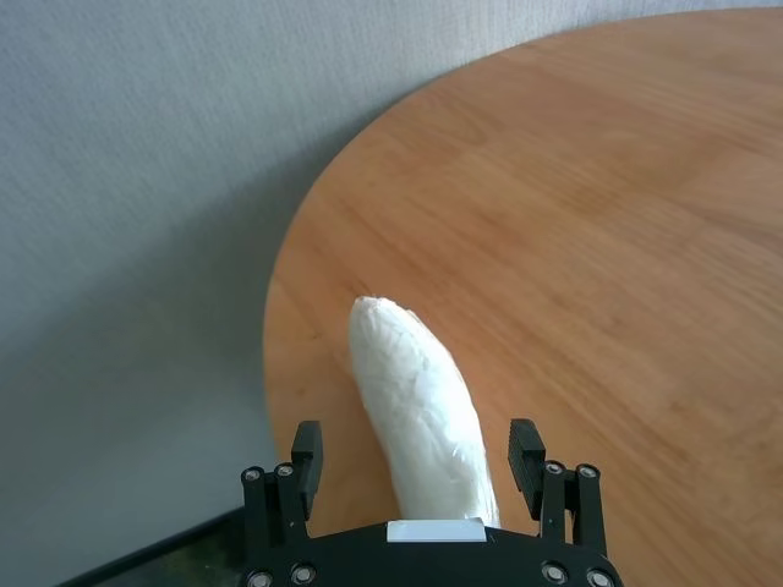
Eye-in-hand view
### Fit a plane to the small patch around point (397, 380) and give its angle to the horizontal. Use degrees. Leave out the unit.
11

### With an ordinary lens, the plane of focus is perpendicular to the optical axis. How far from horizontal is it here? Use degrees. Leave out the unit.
41

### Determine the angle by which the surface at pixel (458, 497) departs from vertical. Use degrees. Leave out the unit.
71

